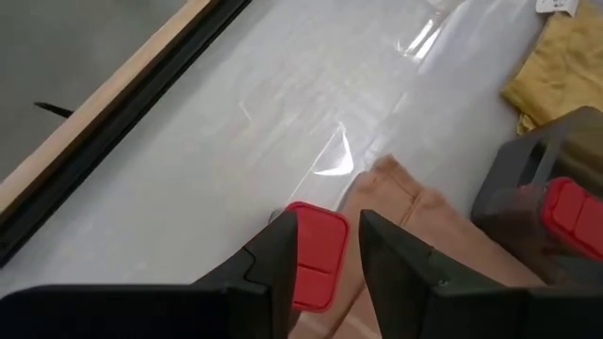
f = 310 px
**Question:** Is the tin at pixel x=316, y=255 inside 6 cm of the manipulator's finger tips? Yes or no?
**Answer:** no

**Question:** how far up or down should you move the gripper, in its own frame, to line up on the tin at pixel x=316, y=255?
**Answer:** 6.5 cm down

